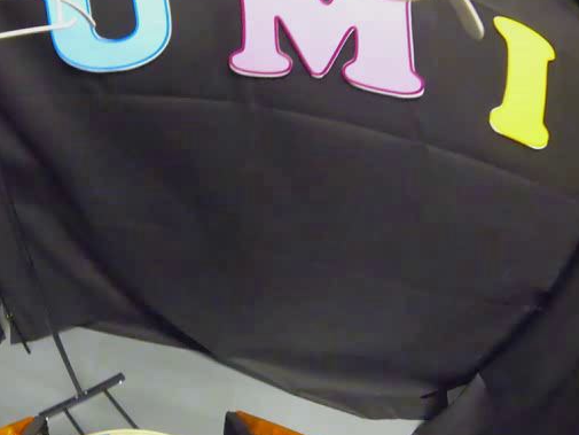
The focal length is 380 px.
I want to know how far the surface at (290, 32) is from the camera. 54.0 centimetres.
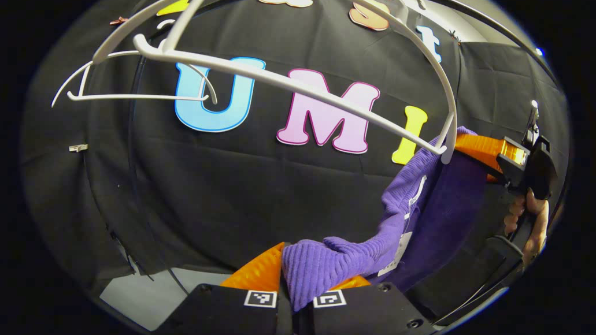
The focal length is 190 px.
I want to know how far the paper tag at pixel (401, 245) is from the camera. 15.9 centimetres.
